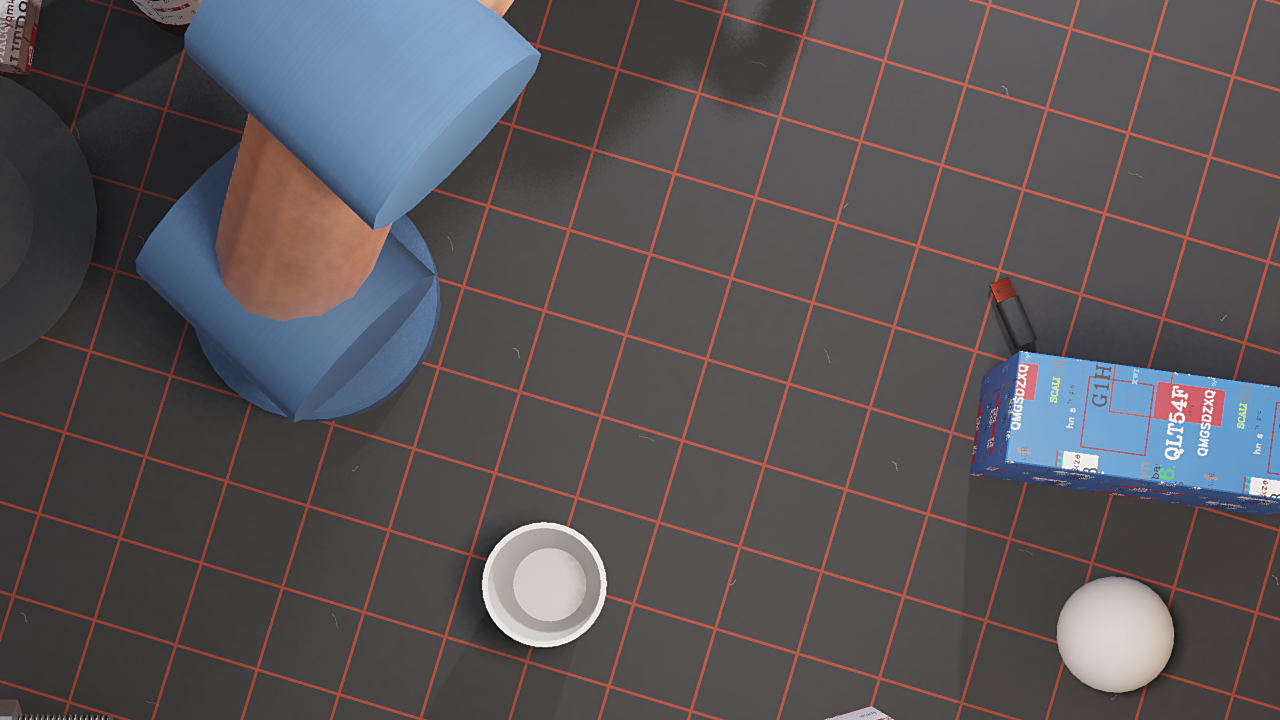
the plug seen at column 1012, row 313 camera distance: 1.84 metres.
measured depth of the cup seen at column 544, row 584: 1.84 metres.
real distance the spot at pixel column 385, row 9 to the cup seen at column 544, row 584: 0.55 metres.
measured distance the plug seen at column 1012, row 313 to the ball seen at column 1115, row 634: 0.20 metres.
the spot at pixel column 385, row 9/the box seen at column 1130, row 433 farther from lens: The box seen at column 1130, row 433.
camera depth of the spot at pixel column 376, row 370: 1.82 metres.
